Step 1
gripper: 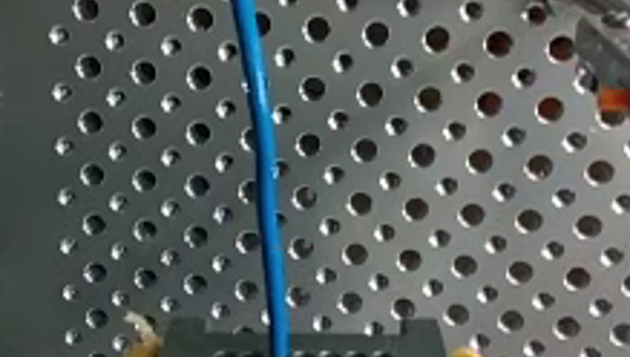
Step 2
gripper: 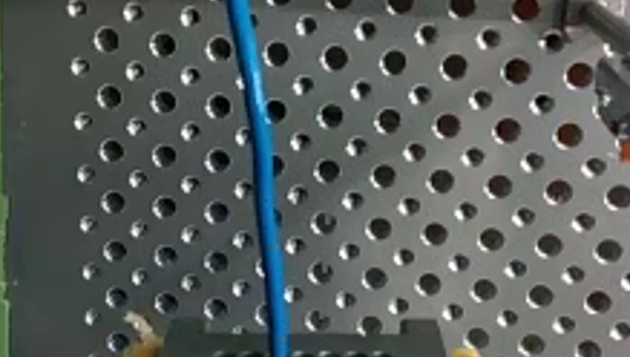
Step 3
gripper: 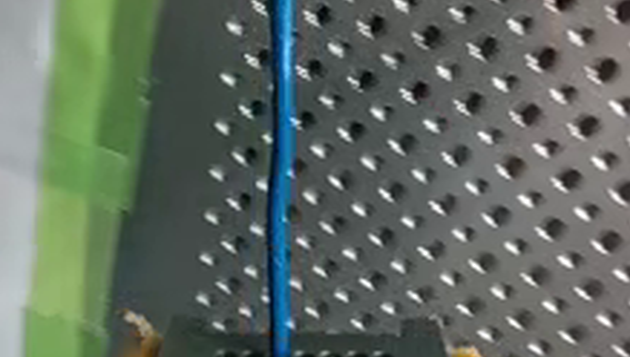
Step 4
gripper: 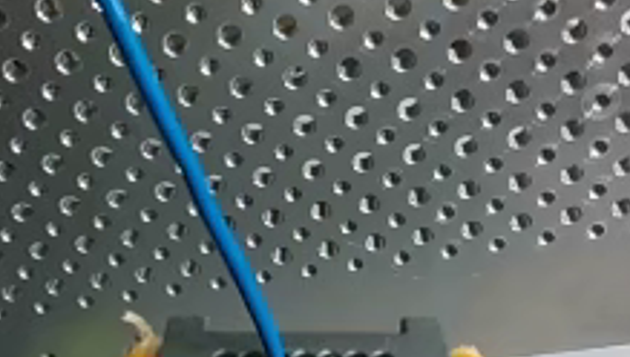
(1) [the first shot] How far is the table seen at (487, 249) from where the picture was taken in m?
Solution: 0.315
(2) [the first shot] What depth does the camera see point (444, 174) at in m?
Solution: 0.307
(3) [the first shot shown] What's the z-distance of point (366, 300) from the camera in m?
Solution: 0.326
